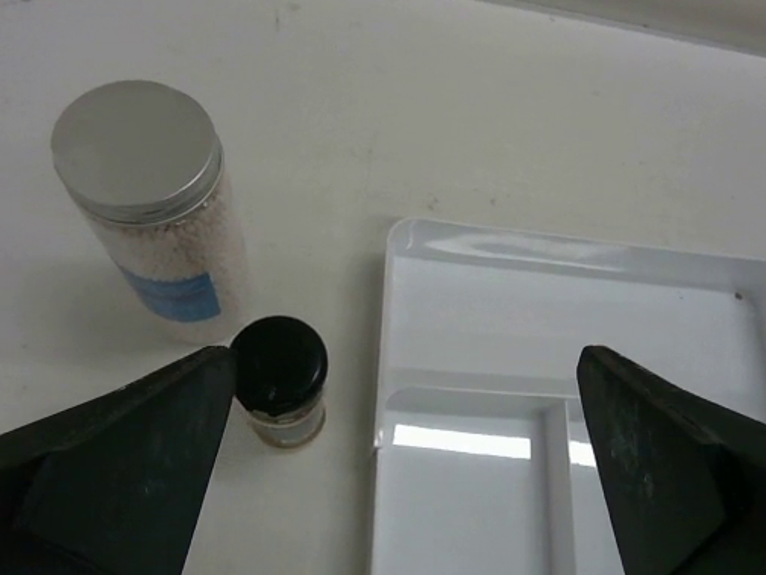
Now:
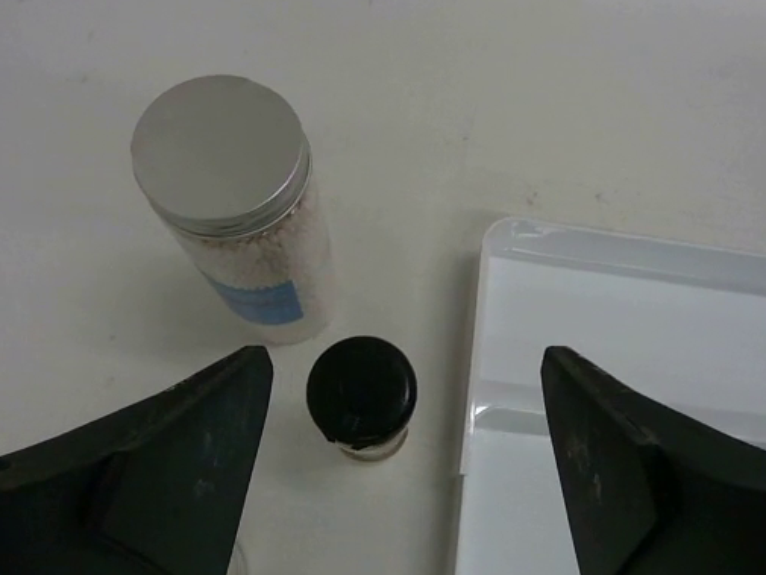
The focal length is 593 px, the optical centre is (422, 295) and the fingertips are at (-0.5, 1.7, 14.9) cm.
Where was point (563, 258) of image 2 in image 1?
[462, 255]
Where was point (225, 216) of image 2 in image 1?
[143, 202]
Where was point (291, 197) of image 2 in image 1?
[206, 187]
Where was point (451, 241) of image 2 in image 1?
[358, 244]
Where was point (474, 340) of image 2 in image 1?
[381, 332]
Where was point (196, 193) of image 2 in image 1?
[115, 182]
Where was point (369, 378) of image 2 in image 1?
[283, 353]
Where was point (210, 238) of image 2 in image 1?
[129, 226]
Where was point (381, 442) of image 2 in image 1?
[295, 409]
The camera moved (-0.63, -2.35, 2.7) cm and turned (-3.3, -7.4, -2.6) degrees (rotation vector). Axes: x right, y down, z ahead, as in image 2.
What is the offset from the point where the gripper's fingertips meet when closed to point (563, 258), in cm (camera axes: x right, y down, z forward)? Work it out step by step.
Same point in image 1: (462, 255)
Lens distortion: small
Without the rotation = (462, 255) rotated by (3.3, 7.4, 2.6) degrees = (543, 223)
Shift in y = 223 − 258 = -35 px
Pixels from centre = 223 − 295 = -72 px
Depth = (focal length × move down − pixels from centre × move ahead) ÷ shift = (593 × (-2.35) − (-72) × 2.7) ÷ (-35) = (-1393.55 − (-194.4)) ÷ (-35) = -1199.15 ÷ (-35) = 34.3 cm
Right of the camera = (x − centre x) × depth ÷ focal length = (563 − 422) × 34.3 ÷ 593 = 8.2 cm
Down from the camera = (y − centre y) × depth ÷ focal length = (258 − 295) × 34.3 ÷ 593 = -2.1 cm
Offset = (right, down, depth) − fingertips = (8.2, -2.1, 34.3) − (-0.5, 1.7, 14.9) = (8.7, -3.8, 19.4) cm
Between the fingers? no
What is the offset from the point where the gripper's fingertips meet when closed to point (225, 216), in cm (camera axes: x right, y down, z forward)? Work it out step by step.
Same point in image 1: (143, 202)
Lens distortion: small
Without the rotation = (143, 202) rotated by (3.3, 7.4, 2.6) degrees = (234, 162)
Shift in y = 162 − 216 = -54 px
Pixels from centre = 162 − 295 = -133 px
Depth = (focal length × move down − pixels from centre × move ahead) ÷ shift = (593 × (-2.35) − (-133) × 2.7) ÷ (-54) = (-1393.55 − (-359.1)) ÷ (-54) = -1034.45 ÷ (-54) = 19.2 cm
Right of the camera = (x − centre x) × depth ÷ focal length = (225 − 422) × 19.2 ÷ 593 = -6.4 cm
Down from the camera = (y − centre y) × depth ÷ focal length = (216 − 295) × 19.2 ÷ 593 = -2.6 cm
Offset = (right, down, depth) − fingertips = (-6.4, -2.6, 19.2) − (-0.5, 1.7, 14.9) = (-5.9, -4.3, 4.3) cm
Between the fingers? no
